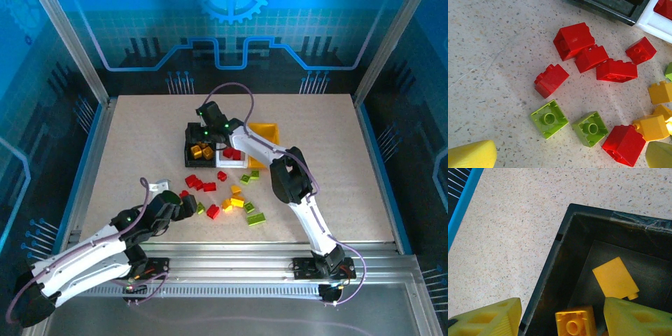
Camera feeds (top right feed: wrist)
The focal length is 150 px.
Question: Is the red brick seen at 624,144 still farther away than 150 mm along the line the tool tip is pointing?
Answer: No.

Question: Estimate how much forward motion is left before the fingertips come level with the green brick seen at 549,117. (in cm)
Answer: 7.0 cm.

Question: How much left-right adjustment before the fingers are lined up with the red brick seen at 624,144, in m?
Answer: Right by 0.064 m.

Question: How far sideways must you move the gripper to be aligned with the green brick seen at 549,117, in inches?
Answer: Left by 0.9 in.

